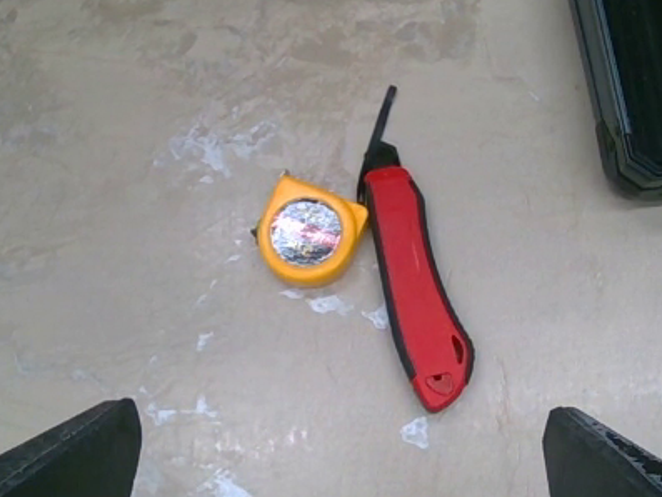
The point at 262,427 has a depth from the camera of 0.408m.
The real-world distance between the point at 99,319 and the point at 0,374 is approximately 0.066m.
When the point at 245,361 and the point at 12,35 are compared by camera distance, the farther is the point at 12,35.
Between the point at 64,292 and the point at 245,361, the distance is 0.120m.
